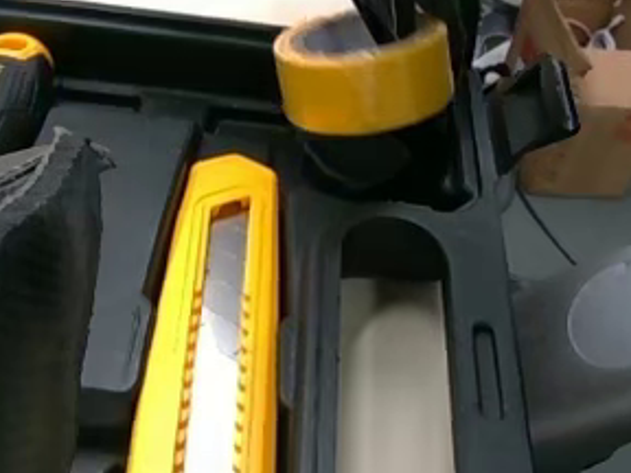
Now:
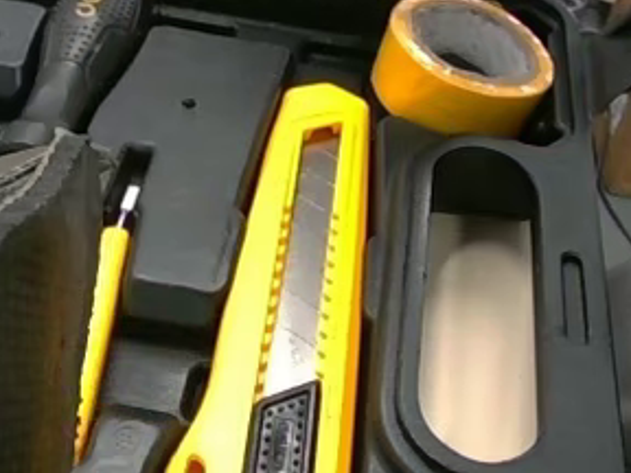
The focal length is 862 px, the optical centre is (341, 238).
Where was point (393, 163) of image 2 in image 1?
[302, 236]
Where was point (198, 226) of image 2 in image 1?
[108, 322]
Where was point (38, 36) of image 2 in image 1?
out of view
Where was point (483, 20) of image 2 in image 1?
moved
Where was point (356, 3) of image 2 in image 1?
[261, 63]
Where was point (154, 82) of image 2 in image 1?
hidden
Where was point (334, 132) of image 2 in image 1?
[242, 206]
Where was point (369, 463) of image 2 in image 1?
out of view
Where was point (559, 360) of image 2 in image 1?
[475, 437]
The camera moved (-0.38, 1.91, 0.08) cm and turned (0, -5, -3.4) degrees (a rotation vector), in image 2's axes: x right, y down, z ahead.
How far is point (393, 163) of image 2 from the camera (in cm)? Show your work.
Match in image 1: (302, 236)
Lens distortion: small
With the camera's turn undone = (302, 236) rotated by (0, 5, 3.4) degrees = (377, 236)
Shift in y = 236 - 163 = 73 px
Pixels from centre = 236 - 238 = -2 px
Depth = (focal length × move down - pixels from centre × move ahead) / shift = (862 × 1.91 - (-2) × 0.08) / 73 = (1646.42 - (-0.16)) / 73 = 1646.58 / 73 = 22.6 cm
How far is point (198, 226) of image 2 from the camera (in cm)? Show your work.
Match in image 1: (108, 322)
Lens distortion: small
With the camera's turn undone = (108, 322) rotated by (0, 5, 3.4) degrees = (183, 309)
Shift in y = 309 - 226 = 83 px
Pixels from centre = 309 - 238 = 71 px
Depth = (focal length × move down - pixels from centre × move ahead) / shift = (862 × 1.91 - 71 × 0.08) / 83 = (1646.42 - 5.68) / 83 = 1640.74 / 83 = 19.8 cm
